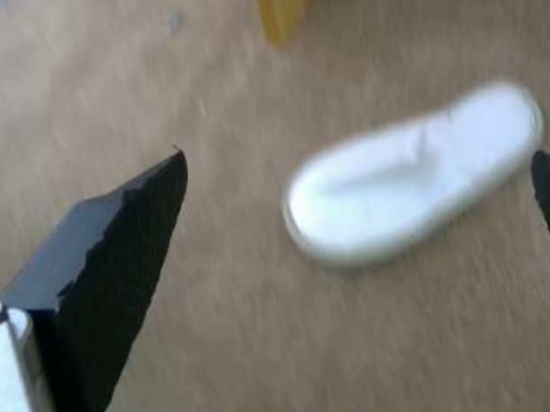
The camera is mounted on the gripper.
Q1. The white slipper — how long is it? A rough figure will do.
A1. approximately 260mm

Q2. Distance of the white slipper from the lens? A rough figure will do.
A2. approximately 384mm

